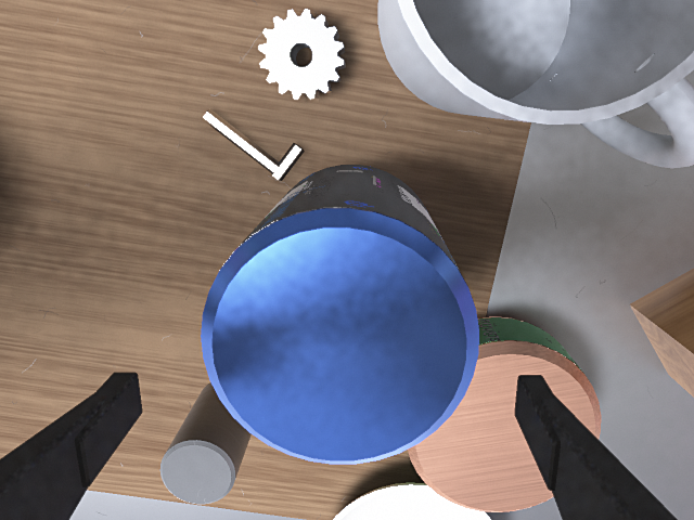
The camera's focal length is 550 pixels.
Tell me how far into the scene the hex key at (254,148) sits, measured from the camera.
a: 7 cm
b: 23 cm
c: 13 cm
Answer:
b
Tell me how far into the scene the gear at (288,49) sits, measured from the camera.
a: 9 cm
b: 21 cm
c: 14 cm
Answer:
b
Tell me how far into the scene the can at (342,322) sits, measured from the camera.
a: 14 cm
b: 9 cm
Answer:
a
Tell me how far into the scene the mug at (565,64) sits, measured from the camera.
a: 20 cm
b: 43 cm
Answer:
a
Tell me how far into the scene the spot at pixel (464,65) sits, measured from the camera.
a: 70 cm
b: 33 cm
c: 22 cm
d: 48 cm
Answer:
c
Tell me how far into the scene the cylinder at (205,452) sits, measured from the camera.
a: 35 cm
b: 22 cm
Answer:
b
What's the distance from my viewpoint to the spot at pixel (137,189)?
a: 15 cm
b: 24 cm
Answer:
b
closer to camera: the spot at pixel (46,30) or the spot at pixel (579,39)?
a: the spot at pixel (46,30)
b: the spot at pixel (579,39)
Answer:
b
